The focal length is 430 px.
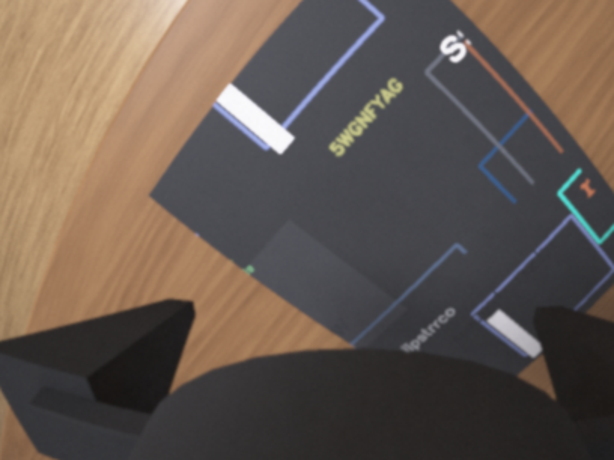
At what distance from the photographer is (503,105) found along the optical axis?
15.1cm

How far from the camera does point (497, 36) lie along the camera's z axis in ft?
0.490

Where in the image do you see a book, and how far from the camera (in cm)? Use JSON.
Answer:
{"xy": [399, 175], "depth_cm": 16.5}

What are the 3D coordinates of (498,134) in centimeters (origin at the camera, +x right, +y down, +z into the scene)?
(7.7, -3.8, 15.6)

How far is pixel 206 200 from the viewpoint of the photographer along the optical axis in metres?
0.173

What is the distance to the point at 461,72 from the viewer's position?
14.7cm

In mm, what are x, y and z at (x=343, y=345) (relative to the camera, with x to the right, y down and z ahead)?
(18, 59, 212)

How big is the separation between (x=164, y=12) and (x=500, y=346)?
2.687 feet

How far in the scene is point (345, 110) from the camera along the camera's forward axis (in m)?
0.156

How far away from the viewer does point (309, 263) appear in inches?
7.17

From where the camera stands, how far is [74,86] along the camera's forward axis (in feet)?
2.620

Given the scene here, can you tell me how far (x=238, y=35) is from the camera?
0.512 ft
